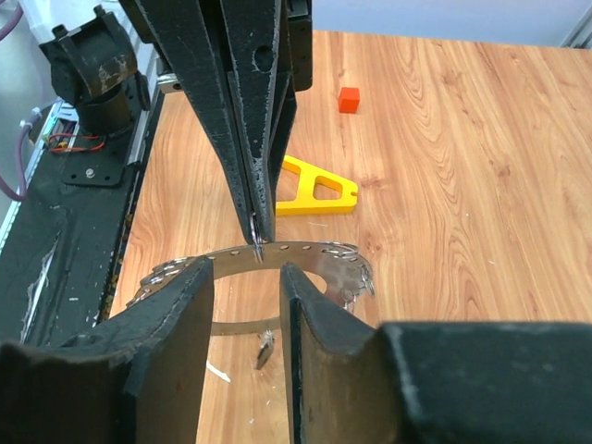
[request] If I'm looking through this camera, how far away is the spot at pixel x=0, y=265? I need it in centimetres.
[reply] Approximately 38.6 centimetres
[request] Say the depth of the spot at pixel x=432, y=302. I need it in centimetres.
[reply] Approximately 43.3 centimetres
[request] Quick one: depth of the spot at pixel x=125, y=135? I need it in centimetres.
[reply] Approximately 49.0 centimetres
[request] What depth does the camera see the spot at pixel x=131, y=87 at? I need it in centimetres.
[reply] Approximately 53.0 centimetres
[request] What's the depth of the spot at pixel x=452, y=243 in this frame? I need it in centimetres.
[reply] Approximately 47.6 centimetres
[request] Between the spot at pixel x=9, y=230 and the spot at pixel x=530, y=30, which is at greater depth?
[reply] The spot at pixel x=530, y=30
